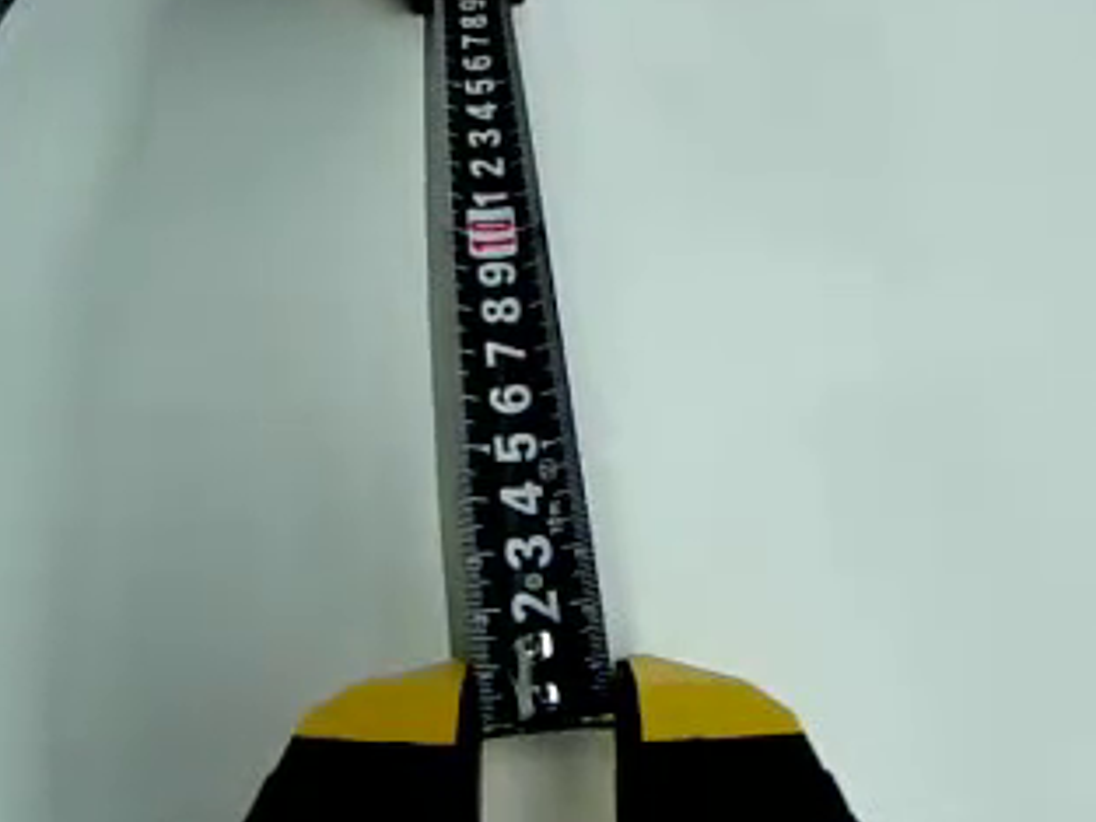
the tape measure at x=523, y=589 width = 0.9in
